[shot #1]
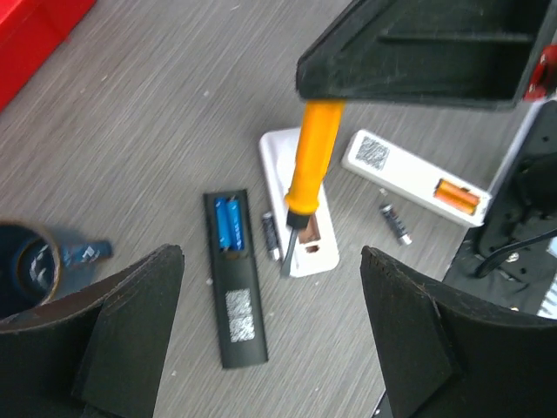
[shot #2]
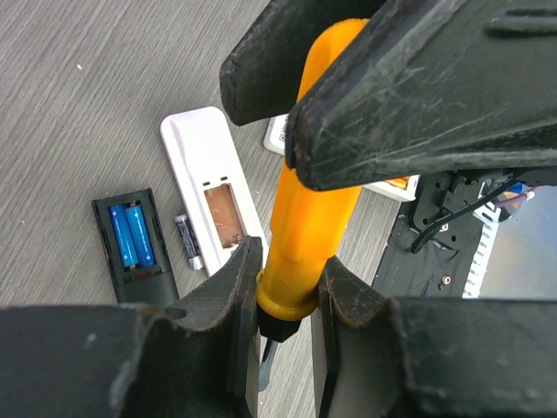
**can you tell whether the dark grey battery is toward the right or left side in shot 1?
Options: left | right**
right

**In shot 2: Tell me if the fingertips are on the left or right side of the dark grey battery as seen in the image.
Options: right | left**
right

